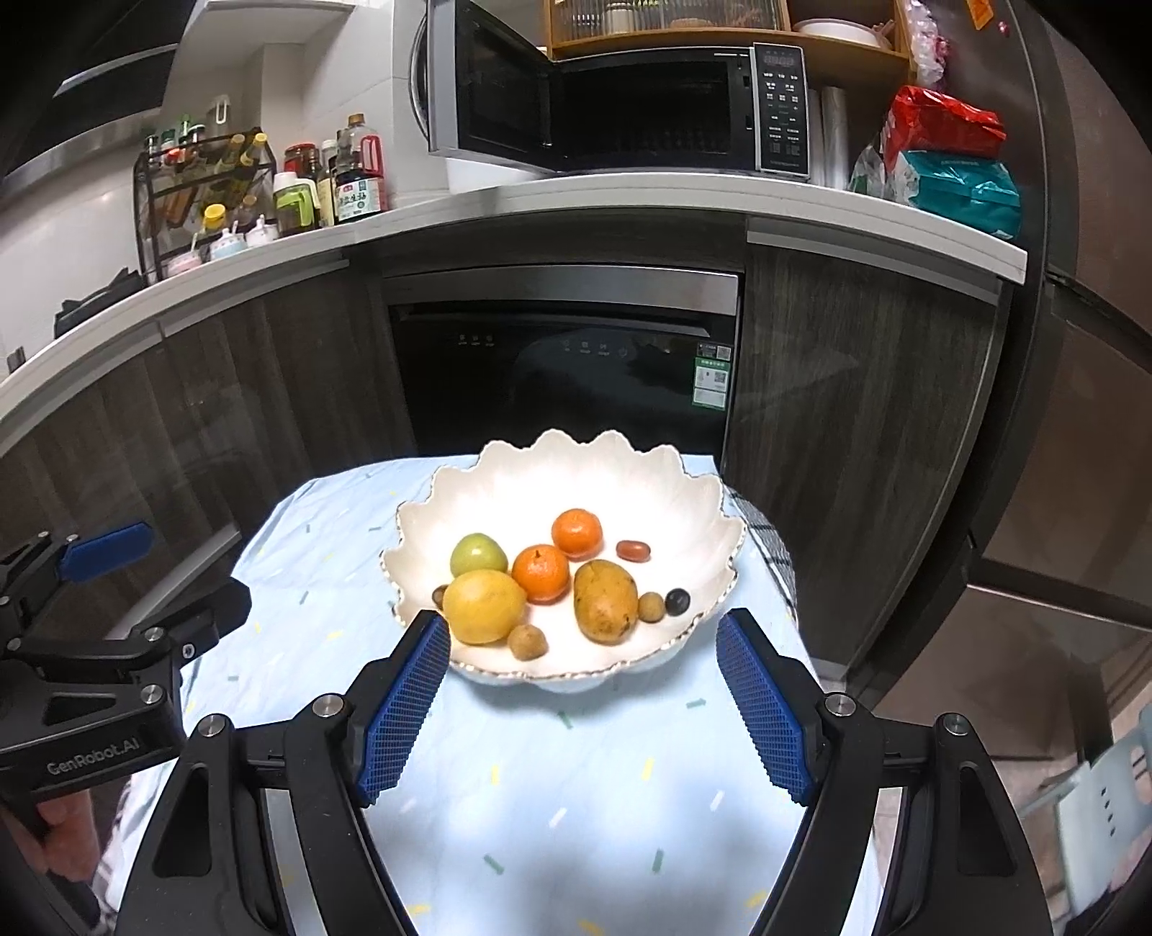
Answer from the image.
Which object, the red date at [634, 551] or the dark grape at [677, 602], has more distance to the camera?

the red date

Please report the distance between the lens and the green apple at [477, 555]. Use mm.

342 millimetres

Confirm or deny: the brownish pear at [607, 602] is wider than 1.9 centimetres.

yes

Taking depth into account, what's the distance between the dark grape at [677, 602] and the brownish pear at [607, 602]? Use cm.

5.7 centimetres

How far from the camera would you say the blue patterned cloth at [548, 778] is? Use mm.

238 millimetres

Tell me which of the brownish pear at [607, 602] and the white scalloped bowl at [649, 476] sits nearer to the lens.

the brownish pear

